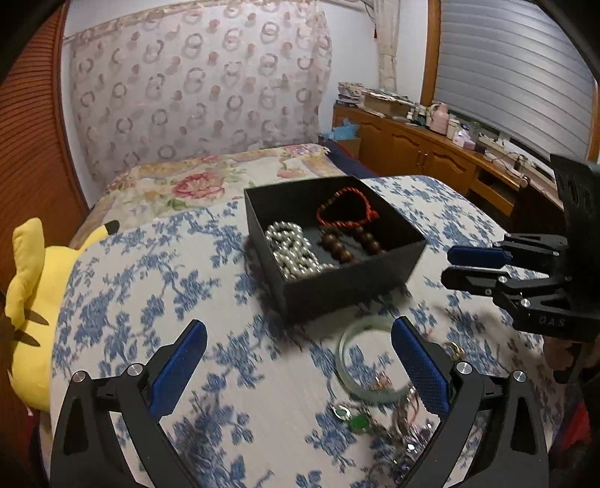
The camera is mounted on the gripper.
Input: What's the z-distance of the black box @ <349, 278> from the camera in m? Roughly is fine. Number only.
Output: 0.16
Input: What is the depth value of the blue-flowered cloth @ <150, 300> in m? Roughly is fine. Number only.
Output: 0.18
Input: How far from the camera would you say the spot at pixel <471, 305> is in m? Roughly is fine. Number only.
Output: 0.19
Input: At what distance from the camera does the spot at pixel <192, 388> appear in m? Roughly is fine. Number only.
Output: 0.13
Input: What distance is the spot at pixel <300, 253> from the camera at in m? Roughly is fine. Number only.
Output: 0.22
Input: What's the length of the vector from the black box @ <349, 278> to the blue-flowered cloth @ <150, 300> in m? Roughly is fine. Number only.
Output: 0.18
